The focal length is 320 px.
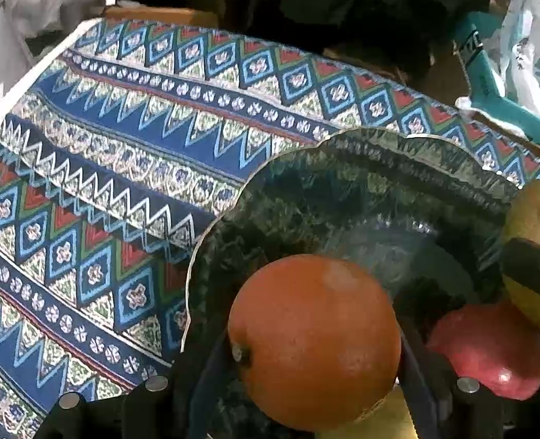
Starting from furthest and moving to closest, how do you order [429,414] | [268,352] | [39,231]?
[39,231], [268,352], [429,414]

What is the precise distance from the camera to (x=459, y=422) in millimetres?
56

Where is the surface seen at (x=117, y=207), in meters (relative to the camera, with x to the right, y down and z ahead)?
(-0.113, -0.010, 0.217)

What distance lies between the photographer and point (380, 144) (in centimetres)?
19.7

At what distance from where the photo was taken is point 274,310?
0.297ft

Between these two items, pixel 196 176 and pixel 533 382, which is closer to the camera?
pixel 533 382

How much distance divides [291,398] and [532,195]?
13.8 centimetres

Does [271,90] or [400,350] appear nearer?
[400,350]

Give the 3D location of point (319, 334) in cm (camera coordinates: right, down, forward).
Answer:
(1.4, 3.2, 8.4)

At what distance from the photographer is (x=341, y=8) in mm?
381

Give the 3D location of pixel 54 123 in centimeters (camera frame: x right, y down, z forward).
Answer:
(-20.1, -9.0, 23.4)

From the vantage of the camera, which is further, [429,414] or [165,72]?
[165,72]

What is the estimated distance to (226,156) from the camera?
237 millimetres

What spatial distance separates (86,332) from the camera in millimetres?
176

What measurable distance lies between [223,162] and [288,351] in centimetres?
17.4

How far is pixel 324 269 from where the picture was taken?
0.317 ft

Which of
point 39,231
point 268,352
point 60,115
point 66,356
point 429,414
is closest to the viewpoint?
point 429,414

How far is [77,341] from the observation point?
6.76 inches

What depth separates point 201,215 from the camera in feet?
0.718

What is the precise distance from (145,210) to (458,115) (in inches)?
10.96

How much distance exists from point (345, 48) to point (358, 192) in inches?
23.77

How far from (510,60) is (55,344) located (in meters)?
0.632

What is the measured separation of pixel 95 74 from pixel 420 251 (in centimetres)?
33.7
